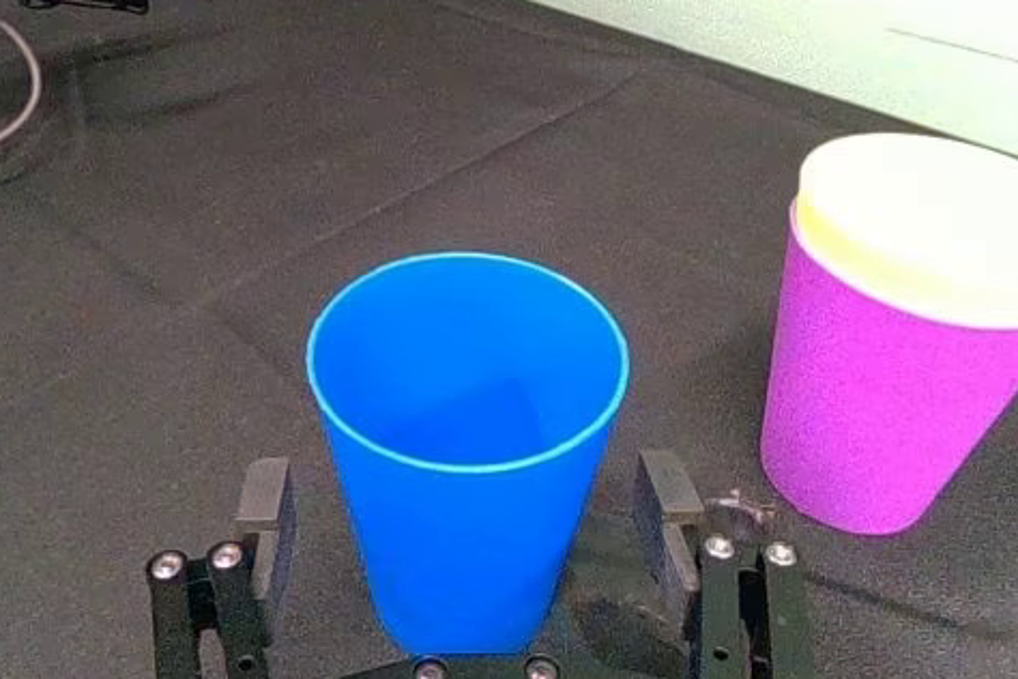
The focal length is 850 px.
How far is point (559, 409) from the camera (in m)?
0.200
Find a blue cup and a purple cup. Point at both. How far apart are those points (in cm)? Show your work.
Blue cup: pixel (471, 377), depth ~ 21.1 cm
Purple cup: pixel (885, 394), depth ~ 19.1 cm
Offset in the image plane ~ 9.3 cm
Depth offset = 21.1 - 19.1 = 2.0 cm
Distance = sqrt(offset in the image plane**2 + depth offset**2) = sqrt(9.3**2 + 2.0**2) = 9.5 cm
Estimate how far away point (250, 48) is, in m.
0.517
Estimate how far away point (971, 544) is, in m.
0.222
